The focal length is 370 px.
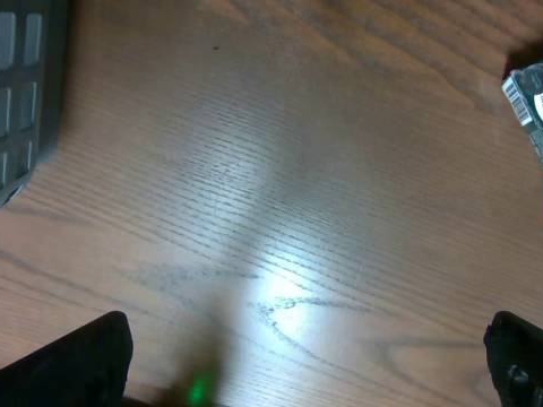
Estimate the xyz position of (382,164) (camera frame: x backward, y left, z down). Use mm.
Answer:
(-259, -81, -28)

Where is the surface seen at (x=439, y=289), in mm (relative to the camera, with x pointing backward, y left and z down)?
(-295, -141, 73)

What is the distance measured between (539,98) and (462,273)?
145mm

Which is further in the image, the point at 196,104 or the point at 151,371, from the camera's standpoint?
the point at 151,371

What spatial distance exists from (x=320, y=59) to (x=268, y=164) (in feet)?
0.26

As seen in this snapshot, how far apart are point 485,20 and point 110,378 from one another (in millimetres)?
264

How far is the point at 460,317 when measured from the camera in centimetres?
30.4

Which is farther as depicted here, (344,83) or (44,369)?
(344,83)

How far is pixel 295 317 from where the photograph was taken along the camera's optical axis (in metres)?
0.32

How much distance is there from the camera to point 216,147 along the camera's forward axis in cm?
26.8

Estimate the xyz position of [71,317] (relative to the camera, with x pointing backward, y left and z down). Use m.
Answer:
(-0.344, 0.178, 0.102)

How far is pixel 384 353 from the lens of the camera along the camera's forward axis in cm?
32.7

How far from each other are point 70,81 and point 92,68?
0.02 meters

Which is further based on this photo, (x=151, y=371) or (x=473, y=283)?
(x=151, y=371)

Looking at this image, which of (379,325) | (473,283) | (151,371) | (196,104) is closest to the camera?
(196,104)

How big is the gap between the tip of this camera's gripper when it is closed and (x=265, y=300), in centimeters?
22.7

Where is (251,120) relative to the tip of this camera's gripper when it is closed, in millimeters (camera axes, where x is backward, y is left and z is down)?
(-163, 21, -92)

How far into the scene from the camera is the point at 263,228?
290 mm

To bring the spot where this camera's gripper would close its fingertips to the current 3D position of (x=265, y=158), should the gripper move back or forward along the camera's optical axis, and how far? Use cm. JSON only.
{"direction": "forward", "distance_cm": 17.3}

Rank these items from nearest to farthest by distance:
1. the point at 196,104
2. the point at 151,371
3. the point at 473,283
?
the point at 196,104
the point at 473,283
the point at 151,371

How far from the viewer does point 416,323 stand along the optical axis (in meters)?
0.31

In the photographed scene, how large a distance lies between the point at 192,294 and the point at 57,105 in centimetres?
17.5

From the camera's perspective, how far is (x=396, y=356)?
1.075 ft

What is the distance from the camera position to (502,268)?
282mm

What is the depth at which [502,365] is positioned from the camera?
0.08 meters

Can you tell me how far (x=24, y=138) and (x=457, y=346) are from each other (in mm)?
366

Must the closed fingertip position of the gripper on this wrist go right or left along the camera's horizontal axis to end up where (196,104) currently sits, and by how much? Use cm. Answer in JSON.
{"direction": "left", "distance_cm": 5.9}
